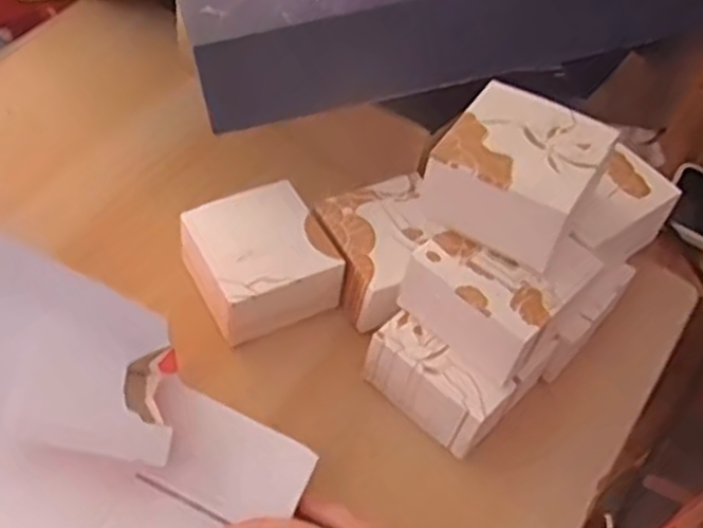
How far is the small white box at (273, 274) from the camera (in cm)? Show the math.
Edge pixels: (195, 285), (326, 234)
Real size ≈ 9.7 cm
Apparent size = √((326 - 195)² + (285 - 234)²) = 141 px
Focal length ≈ 840 px
Depth = focal length · real size / apparent size = 840 · 9.7 / 141 = 57.8 cm
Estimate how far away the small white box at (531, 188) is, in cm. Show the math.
Edge pixels: (441, 137), (579, 204)
Real size ≈ 9.3 cm
Apparent size = √((579 - 441)² + (204 - 137)²) = 153 px
Depth = focal length · real size / apparent size = 840 · 9.3 / 153 = 51.1 cm
